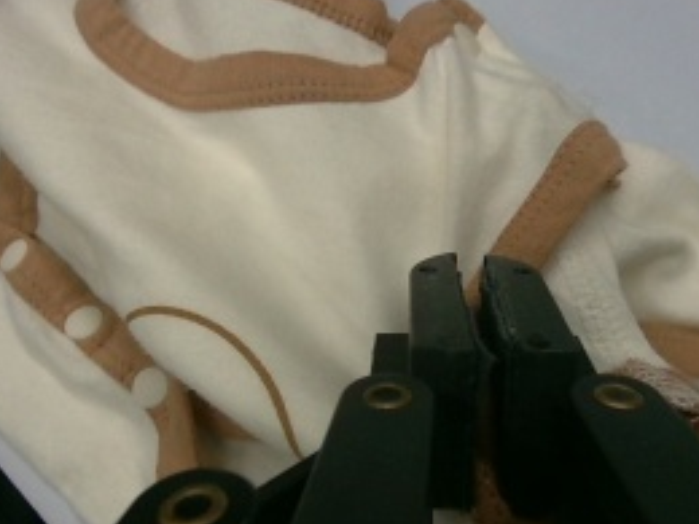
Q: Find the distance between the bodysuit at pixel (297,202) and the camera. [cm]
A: 10.5 centimeters.
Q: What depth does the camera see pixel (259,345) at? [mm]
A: 100 millimeters.
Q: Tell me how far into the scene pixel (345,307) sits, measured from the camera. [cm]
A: 9.6 centimeters.
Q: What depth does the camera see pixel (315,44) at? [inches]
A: 4.9 inches.
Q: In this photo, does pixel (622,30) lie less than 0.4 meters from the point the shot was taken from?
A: Yes.
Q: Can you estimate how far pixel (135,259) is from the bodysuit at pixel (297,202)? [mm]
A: 31 millimeters.
